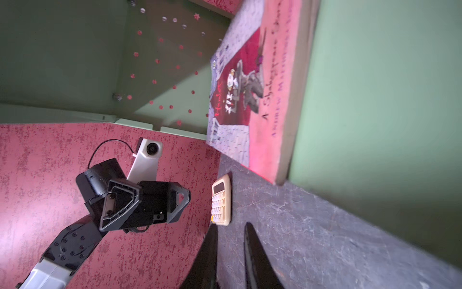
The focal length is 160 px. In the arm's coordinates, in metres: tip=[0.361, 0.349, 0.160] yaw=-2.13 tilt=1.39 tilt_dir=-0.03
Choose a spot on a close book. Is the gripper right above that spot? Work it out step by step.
Close book: at (260, 59)
Going straight down, the gripper lands at: (391, 239)
Gap right in the image: about 0.043 m (as if seen from straight overhead; perspective puts the point's pixel left of the landing spot)
Gap up in the image: about 0.101 m
Image right, in the arm's axes = (cos(yaw), sin(yaw)) = (cos(-2.13), sin(-2.13)) = (-0.531, -0.848)
Image up, in the arm's axes = (-sin(yaw), cos(yaw)) = (0.848, -0.531)
Move = gap right * image right + gap up * image up = 0.043 * (-0.531, -0.848) + 0.101 * (0.848, -0.531) = (0.063, -0.090) m
Goal = tip + move = (0.361, 0.349) + (0.063, -0.090) = (0.424, 0.259) m
Length of the move = sqrt(0.063^2 + (-0.090)^2) = 0.110 m
Lined up (within 0.02 m)? 0.110 >= 0.02, so no
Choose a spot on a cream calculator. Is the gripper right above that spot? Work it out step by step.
Cream calculator: at (222, 186)
Going straight down, the gripper lands at: (391, 239)
Gap right in the image: about -0.360 m
Gap up in the image: about 0.143 m
Image right, in the arm's axes = (cos(yaw), sin(yaw)) = (cos(-2.13), sin(-2.13)) = (-0.531, -0.848)
Image up, in the arm's axes = (-sin(yaw), cos(yaw)) = (0.848, -0.531)
Move = gap right * image right + gap up * image up = -0.360 * (-0.531, -0.848) + 0.143 * (0.848, -0.531) = (0.312, 0.229) m
Goal = tip + move = (0.361, 0.349) + (0.312, 0.229) = (0.673, 0.578) m
Length of the move = sqrt(0.312^2 + 0.229^2) = 0.387 m
Lined up (within 0.02 m)? 0.387 >= 0.02, so no
